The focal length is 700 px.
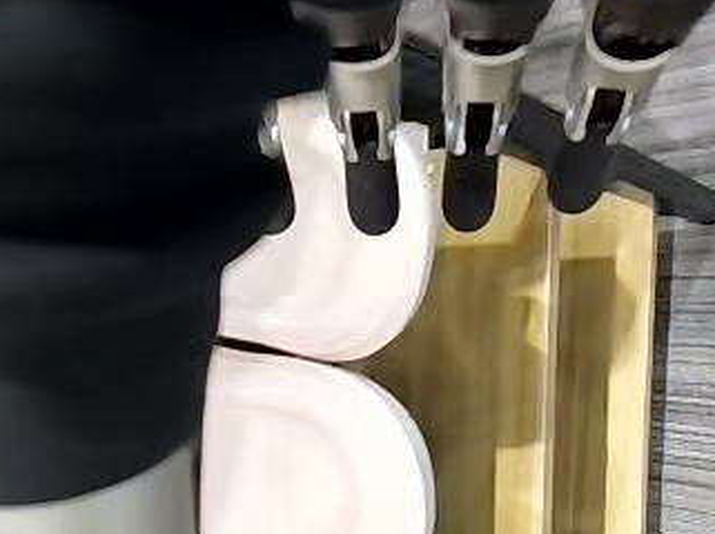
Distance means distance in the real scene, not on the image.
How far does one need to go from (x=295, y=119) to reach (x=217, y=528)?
172 millimetres

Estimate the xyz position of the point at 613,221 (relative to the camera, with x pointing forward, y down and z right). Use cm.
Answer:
(55.7, -3.3, 19.9)

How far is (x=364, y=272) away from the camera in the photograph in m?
0.247

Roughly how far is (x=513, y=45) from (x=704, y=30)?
1.917 ft

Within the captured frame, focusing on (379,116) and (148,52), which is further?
(379,116)

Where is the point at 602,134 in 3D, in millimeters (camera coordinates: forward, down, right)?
(151, -27, 51)

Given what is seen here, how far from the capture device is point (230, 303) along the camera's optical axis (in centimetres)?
28.9

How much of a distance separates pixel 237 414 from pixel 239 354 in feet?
0.082

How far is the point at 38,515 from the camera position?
4.9 centimetres

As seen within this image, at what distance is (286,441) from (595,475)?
38.1 centimetres

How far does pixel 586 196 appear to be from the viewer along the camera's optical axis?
6.79 inches

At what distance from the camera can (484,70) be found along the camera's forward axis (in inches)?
5.19

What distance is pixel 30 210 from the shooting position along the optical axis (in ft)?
0.141

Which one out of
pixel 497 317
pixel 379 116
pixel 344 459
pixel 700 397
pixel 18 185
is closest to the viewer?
pixel 18 185

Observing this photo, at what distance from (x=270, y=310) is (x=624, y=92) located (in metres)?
0.170

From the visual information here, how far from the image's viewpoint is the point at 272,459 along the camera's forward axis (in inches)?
10.69

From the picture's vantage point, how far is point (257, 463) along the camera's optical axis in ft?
0.908

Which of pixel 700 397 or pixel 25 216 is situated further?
pixel 700 397

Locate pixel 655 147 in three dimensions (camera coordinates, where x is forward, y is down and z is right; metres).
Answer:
(0.641, -0.102, 0.262)

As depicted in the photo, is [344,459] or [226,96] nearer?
[226,96]

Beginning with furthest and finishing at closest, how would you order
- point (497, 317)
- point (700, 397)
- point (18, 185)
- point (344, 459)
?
point (700, 397)
point (497, 317)
point (344, 459)
point (18, 185)

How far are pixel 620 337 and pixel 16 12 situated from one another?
1.856 ft

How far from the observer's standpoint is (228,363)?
11.28 inches
